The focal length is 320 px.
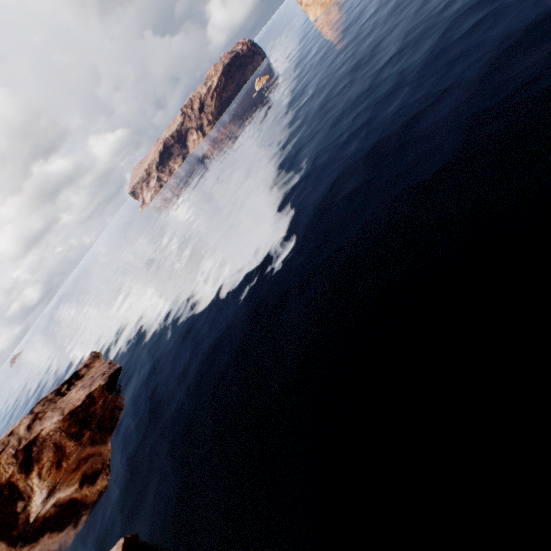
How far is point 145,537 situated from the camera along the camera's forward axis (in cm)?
2252

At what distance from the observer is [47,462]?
4027 centimetres

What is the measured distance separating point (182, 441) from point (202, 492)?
585 cm

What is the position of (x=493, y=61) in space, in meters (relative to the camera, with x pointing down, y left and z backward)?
(-16.96, -17.27, -27.16)

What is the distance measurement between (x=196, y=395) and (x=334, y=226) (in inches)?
789

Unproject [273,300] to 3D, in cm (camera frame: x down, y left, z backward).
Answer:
(236, 27, -2924)

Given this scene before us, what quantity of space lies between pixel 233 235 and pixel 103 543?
36712 millimetres

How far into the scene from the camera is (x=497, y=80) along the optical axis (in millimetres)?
25377

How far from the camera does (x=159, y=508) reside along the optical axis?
23341 mm

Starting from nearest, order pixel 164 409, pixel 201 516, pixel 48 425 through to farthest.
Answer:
pixel 201 516, pixel 164 409, pixel 48 425

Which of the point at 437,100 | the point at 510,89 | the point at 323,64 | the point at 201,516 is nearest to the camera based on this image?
the point at 201,516

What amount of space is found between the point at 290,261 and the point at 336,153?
1548 cm

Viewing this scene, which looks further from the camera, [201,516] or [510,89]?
[510,89]

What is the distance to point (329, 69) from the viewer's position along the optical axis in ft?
203

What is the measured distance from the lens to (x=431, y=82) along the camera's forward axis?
32220mm

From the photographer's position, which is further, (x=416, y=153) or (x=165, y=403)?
(x=165, y=403)

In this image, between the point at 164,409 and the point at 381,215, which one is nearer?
the point at 381,215

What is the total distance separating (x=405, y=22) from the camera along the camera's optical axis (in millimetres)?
47110

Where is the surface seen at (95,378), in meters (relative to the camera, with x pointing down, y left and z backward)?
(16.27, 28.40, -48.36)

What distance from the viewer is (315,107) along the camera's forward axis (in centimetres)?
5437

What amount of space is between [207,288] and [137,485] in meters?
22.9

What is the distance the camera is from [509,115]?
73.2ft

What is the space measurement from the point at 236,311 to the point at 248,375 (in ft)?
29.0
